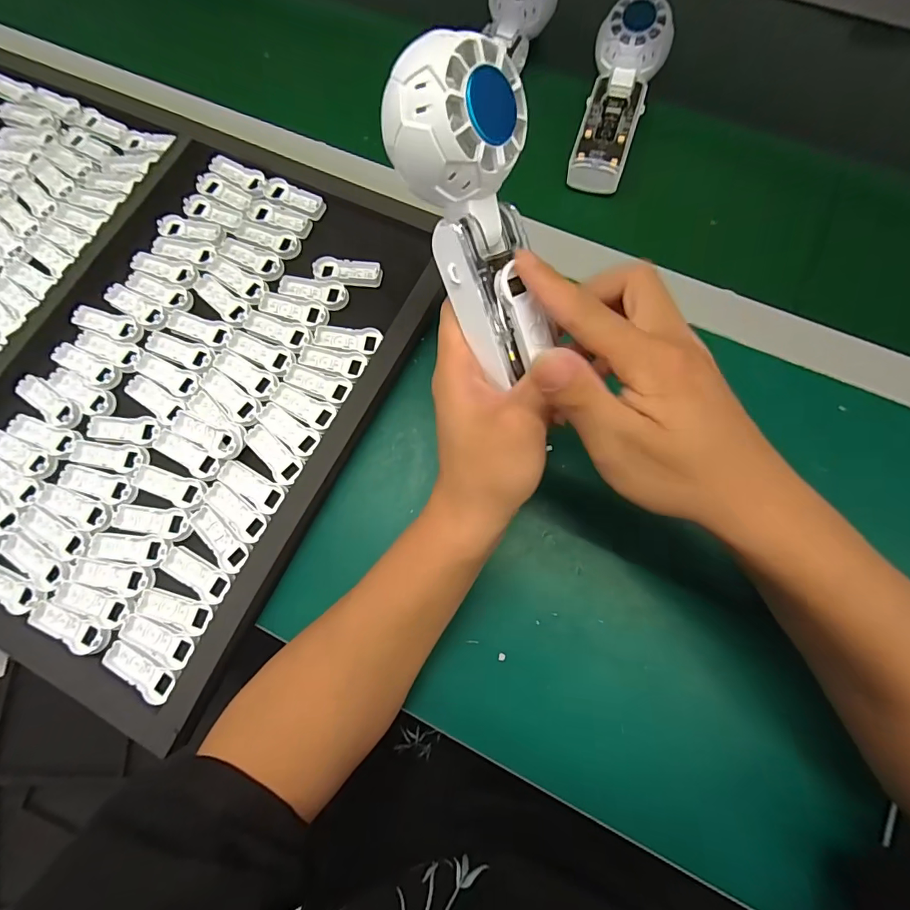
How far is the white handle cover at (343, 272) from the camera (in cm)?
37.4
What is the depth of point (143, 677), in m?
0.295
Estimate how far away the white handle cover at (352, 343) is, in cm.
35.1
